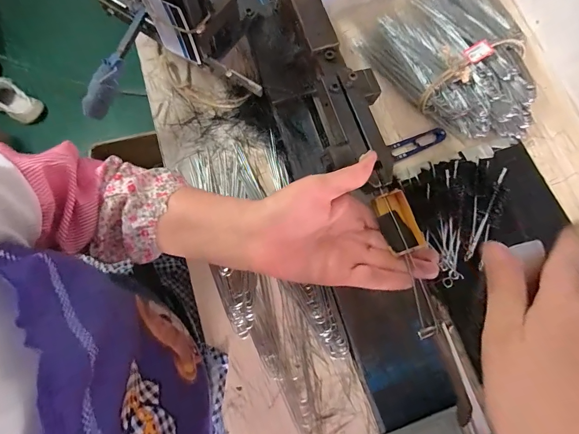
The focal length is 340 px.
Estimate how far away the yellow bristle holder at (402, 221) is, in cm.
29.4
